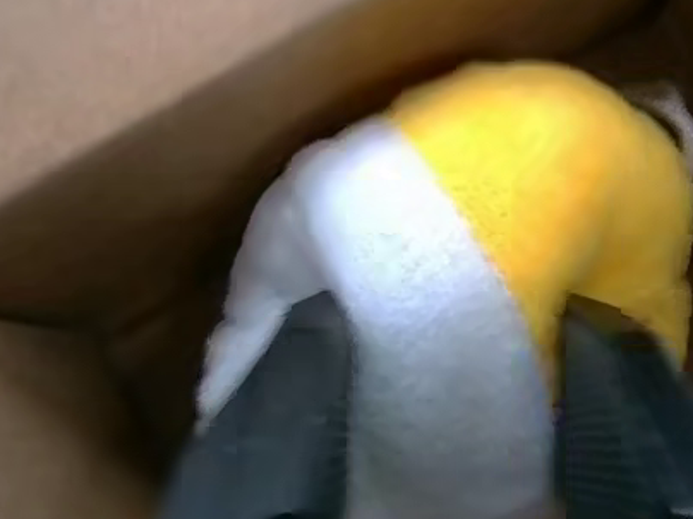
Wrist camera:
From this vantage point, how far off is point [289, 297]?
about 9.5 cm

What depth does the camera see point [508, 108] at?
about 8.9 cm

Based on this photo, what's the distance between point [505, 298] and point [445, 475]?
about 2.5 cm

distance from point [412, 391] to point [508, 108]?
about 4.0 cm

Estimate how far from the lens point [445, 475] is.
about 8.7 cm

How far is point [505, 298] from where the picture was taken?
about 8.1 cm

How much distance lies between point [275, 206] and point [626, 108], point to point?
about 5.5 cm

